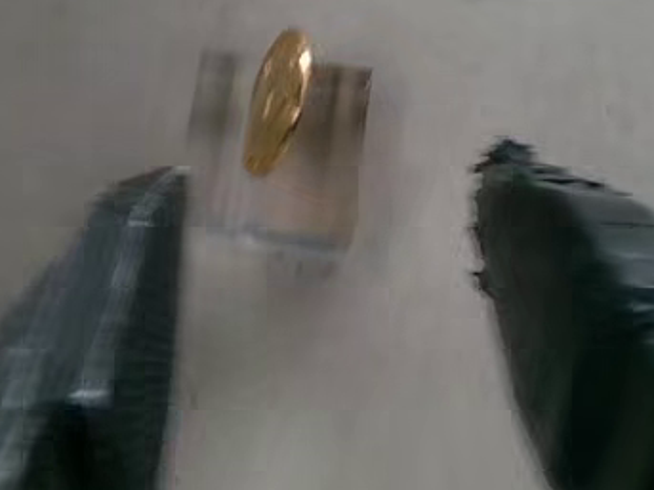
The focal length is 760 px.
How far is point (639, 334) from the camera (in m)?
0.064
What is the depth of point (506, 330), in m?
0.093
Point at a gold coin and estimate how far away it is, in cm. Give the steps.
Pixel: (281, 86)
Edges: (256, 173), (297, 30)
Size in the image = √((297 − 256)² + (173 − 30)²) = 149 px
True size ≈ 2.5 cm
Depth = focal length × true size / size in the image = 760 × 2.5 / 149 = 12.8 cm
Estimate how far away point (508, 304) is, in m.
0.092
